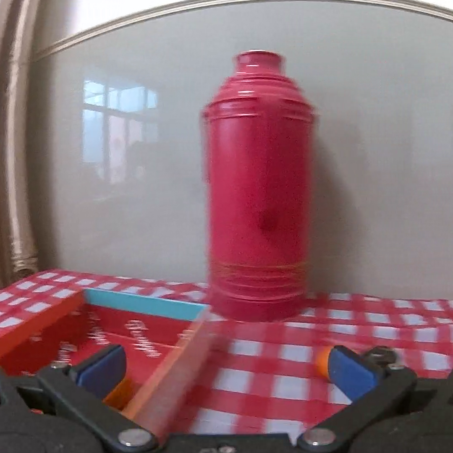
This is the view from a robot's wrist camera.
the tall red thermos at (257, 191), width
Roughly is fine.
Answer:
Approximately 14 centimetres
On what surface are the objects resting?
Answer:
The objects are resting on a surface covered with a red-and-white checked cloth.
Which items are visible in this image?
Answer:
A red thermos, an open red box with a light blue inner edge, a checked tablecloth, a small dark round object and a gripper with blue pads are visible.
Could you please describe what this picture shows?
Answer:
The picture shows a tall red thermos standing on a checked tablecloth behind an open box, with the dark fingers of a gripper visible along the bottom edge.
